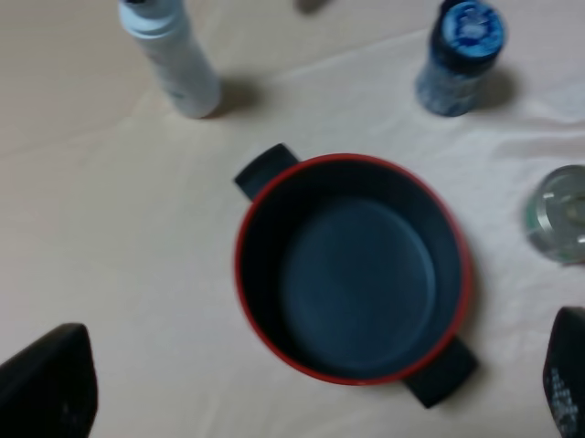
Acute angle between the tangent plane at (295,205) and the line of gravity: 12 degrees
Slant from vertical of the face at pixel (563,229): 84 degrees
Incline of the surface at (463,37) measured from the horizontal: 6 degrees
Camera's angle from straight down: 16 degrees
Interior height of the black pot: 6.7 cm
